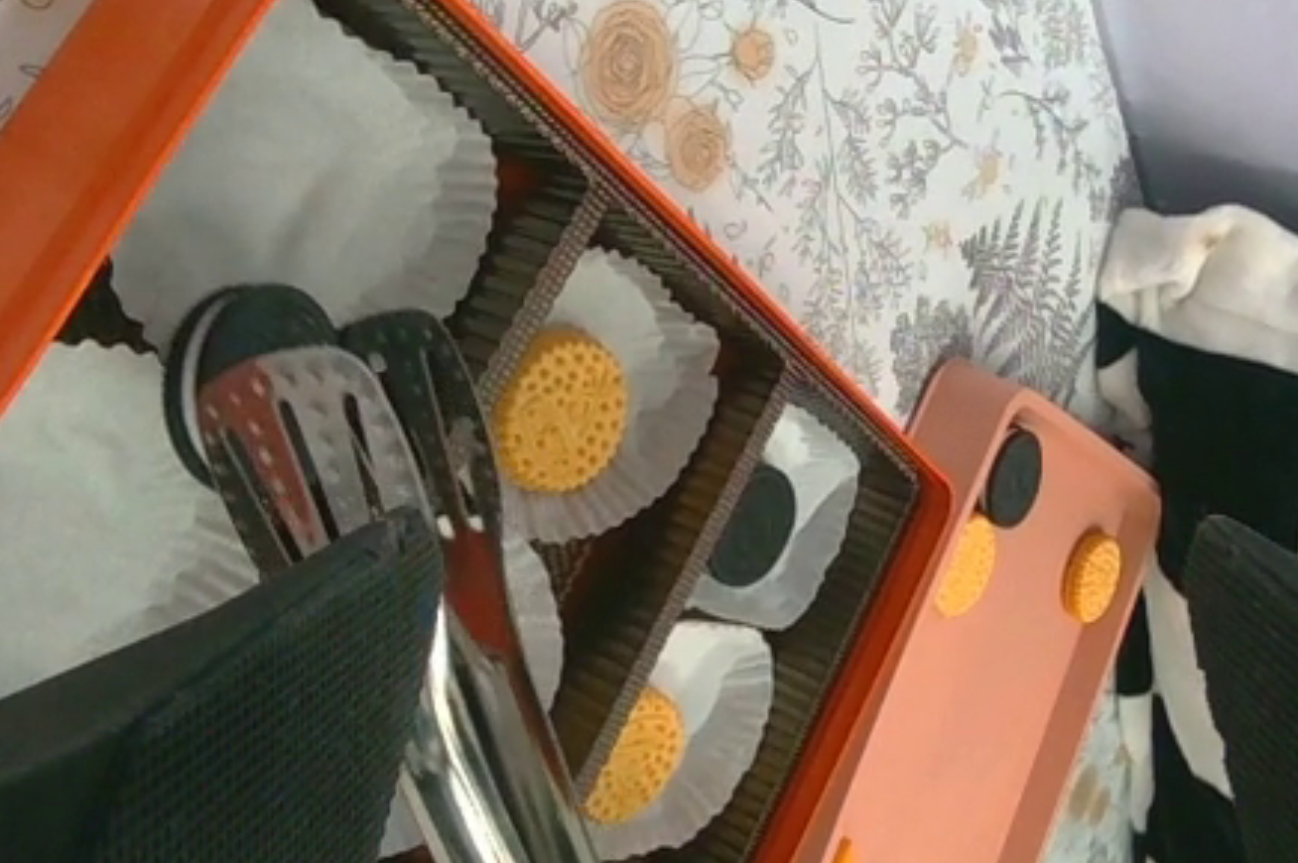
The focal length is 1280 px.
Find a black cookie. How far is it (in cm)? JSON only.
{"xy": [1007, 501], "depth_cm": 57.0}
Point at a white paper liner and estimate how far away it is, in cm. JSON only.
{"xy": [323, 191], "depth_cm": 31.1}
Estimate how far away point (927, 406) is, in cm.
56.0
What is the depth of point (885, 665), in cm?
50.8
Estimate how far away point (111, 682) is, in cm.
9.3
